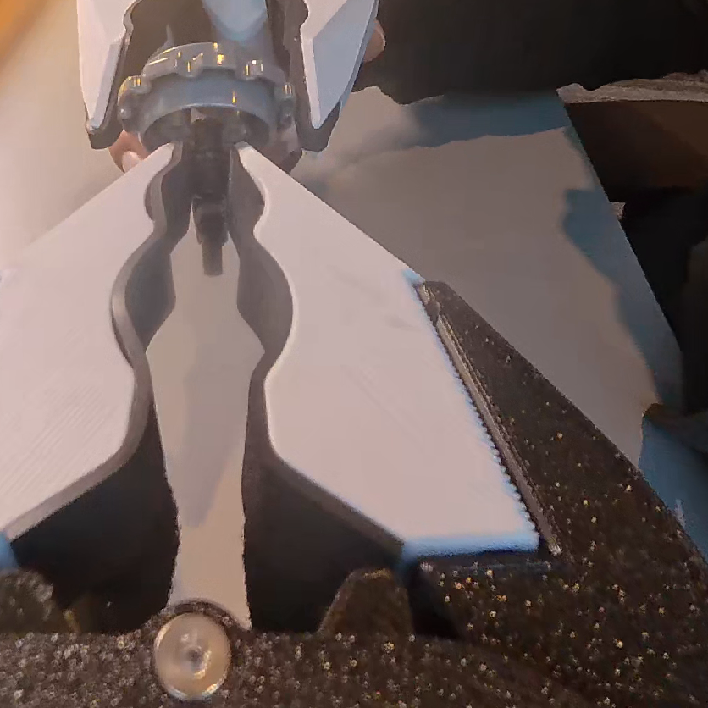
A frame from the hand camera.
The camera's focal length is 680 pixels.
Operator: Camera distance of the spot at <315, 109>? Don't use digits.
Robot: Fourteen centimetres.
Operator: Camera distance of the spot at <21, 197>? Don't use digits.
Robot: Twenty-nine centimetres.
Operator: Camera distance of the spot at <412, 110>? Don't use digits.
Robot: Thirty-seven centimetres.
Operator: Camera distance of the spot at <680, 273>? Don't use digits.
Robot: Thirty-three centimetres.
